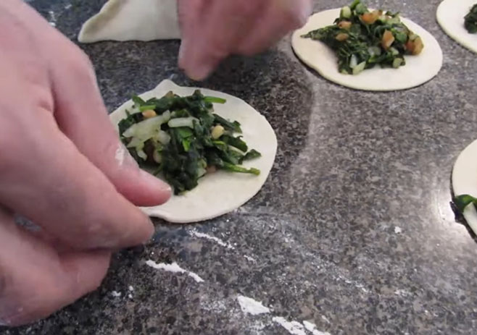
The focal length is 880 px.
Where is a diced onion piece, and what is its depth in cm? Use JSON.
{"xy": [147, 127], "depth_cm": 53.2}
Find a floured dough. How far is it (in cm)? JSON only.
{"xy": [220, 181], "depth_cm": 53.1}
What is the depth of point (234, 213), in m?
0.52
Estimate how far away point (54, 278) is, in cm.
41.4
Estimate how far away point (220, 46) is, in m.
0.58
